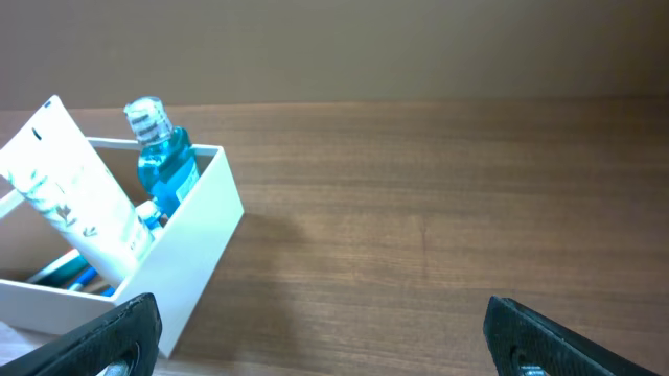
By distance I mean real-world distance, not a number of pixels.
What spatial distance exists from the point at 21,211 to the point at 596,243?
604 millimetres

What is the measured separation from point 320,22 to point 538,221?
429 millimetres

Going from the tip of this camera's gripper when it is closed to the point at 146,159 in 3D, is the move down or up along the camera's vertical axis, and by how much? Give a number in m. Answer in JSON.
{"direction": "up", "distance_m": 0.060}

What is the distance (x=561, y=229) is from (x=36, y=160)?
1.582ft

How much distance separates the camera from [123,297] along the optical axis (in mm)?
240

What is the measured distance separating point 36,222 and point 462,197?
0.48 m

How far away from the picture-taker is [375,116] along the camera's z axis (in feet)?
1.94

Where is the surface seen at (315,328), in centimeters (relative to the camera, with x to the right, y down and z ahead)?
(-1.5, 13.2, 31.6)

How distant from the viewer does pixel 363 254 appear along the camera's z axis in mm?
376

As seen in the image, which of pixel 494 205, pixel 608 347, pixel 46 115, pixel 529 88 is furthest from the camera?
pixel 529 88

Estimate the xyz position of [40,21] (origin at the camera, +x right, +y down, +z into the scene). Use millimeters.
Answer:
(-496, -282, 573)

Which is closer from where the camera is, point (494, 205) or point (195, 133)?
point (494, 205)

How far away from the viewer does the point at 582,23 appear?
20.45 inches

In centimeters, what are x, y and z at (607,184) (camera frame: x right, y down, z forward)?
(35.9, -0.3, 43.6)

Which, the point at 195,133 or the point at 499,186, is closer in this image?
the point at 499,186

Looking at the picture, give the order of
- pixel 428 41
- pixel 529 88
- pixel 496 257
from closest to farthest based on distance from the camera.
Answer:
pixel 496 257 → pixel 428 41 → pixel 529 88

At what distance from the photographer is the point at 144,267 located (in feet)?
0.84

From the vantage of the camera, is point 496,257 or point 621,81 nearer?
point 496,257

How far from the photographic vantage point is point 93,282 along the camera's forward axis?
1.203 feet

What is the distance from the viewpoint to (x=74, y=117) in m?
0.66

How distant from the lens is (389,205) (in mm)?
429

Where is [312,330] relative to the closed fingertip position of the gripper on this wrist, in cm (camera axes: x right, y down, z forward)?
(-1.8, 9.9, 22.1)

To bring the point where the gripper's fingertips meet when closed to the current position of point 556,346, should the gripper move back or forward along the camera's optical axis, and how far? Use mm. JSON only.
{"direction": "back", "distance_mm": 27}

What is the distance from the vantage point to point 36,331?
32.9 cm

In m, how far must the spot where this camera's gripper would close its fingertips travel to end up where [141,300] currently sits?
0.05

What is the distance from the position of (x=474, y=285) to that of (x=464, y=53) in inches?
15.75

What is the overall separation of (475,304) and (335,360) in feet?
0.47
